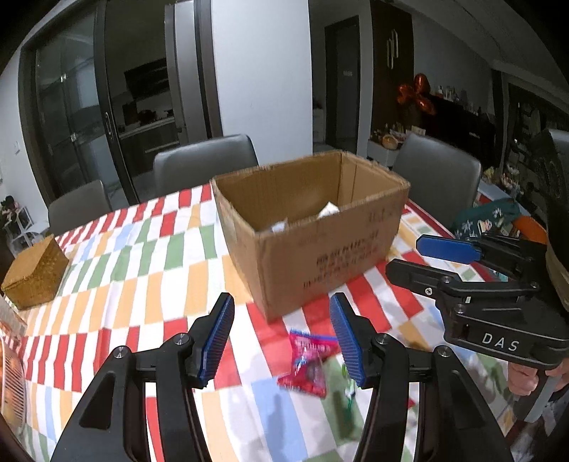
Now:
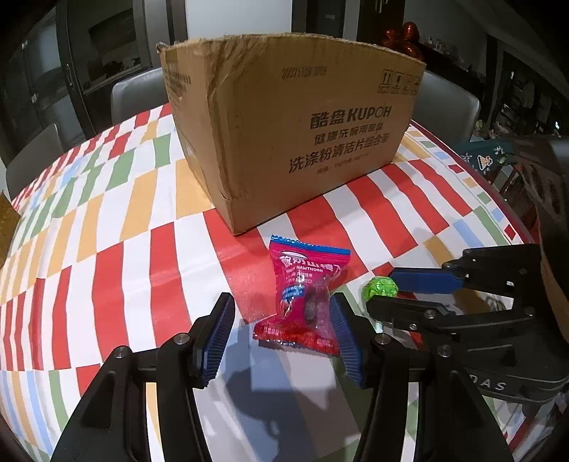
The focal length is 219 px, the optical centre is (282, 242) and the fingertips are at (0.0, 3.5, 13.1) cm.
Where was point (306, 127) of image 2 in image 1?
[314, 265]
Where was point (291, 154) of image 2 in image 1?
[304, 280]
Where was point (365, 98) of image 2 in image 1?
[356, 235]
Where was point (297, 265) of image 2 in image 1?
[304, 346]
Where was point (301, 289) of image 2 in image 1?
[306, 359]
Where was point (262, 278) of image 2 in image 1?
[284, 351]
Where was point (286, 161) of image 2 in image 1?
[301, 284]
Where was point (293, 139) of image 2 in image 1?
[305, 273]
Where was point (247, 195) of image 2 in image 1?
[277, 303]
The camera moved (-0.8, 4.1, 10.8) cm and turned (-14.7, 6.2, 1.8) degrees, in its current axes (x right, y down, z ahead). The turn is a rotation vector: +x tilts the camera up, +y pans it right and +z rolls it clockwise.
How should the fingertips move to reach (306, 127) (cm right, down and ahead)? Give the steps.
Same point in image 1: (314, 265)
Lens distortion: too large to triangulate
Depth by eye ≈ 13.3 cm
Right of the camera ≈ 1.7 cm
Down from the camera ≈ -7.8 cm
From the fingertips = (right, down, depth) - fingertips = (1.7, -7.8, 13.3) - (0.0, 3.5, 13.1) = (1.7, -11.3, 0.2) cm
Between the fingers? no
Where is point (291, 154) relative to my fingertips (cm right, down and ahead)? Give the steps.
Same point in image 1: (304, 280)
Lens distortion: too large to triangulate
Depth by eye ≈ 14.6 cm
Right of the camera ≈ 0.7 cm
Down from the camera ≈ -6.2 cm
From the fingertips = (right, down, depth) - fingertips = (0.7, -6.2, 14.6) - (0.0, 3.5, 13.1) = (0.7, -9.7, 1.5) cm
Between the fingers? no
